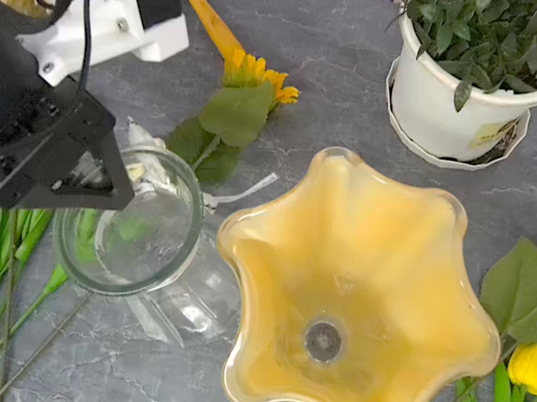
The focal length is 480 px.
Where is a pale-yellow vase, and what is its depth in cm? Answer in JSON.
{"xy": [344, 245], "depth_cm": 31.1}
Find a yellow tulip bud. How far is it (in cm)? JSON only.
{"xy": [530, 362], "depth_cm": 43.0}
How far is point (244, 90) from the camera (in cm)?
46.6
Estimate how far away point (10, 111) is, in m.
0.223
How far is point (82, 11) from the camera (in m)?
0.247
